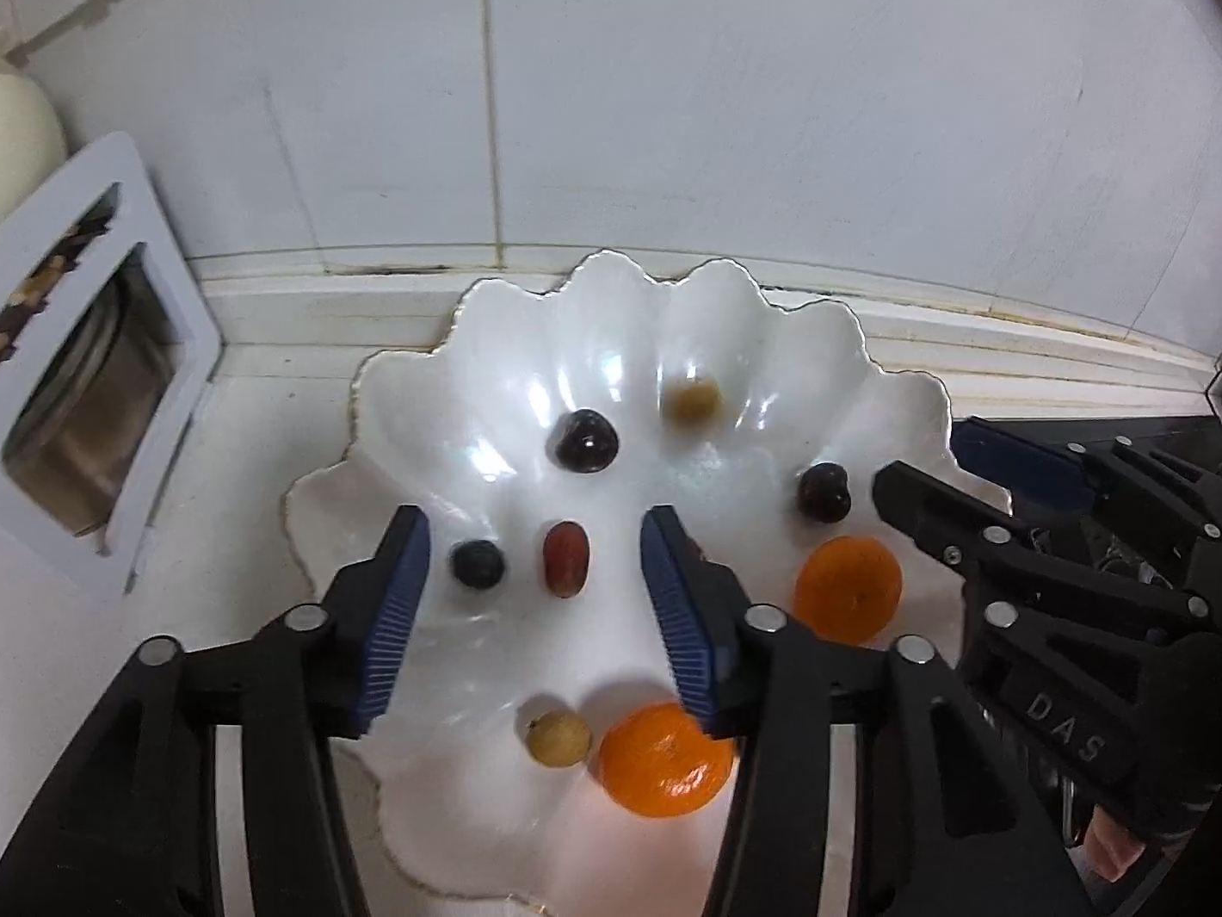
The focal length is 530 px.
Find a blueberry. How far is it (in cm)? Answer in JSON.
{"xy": [478, 565], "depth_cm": 20.7}
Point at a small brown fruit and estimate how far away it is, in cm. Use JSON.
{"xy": [558, 739], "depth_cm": 15.3}
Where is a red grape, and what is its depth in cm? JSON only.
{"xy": [564, 558], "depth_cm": 20.3}
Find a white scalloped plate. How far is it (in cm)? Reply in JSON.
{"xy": [610, 269], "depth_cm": 25.0}
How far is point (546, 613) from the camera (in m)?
0.201
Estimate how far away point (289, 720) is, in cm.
5.4
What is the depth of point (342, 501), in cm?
17.7
